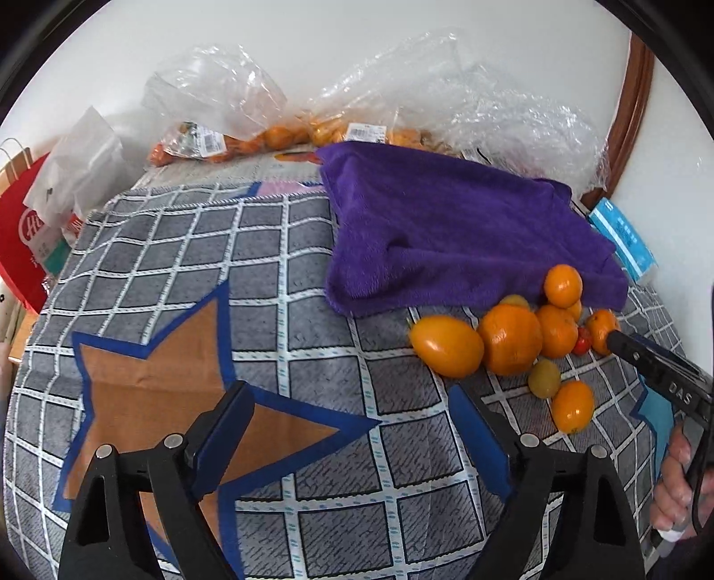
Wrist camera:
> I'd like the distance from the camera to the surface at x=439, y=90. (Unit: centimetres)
30.3
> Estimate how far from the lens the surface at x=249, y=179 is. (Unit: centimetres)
26.2
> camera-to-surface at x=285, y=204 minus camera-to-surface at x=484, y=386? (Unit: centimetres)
8.6
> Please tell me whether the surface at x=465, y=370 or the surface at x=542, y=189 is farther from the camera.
surface at x=542, y=189
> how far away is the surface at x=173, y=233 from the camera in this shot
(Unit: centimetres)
19.5
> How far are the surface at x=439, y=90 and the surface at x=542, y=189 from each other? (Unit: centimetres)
21.8
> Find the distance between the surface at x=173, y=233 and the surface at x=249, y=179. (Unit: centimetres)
11.0
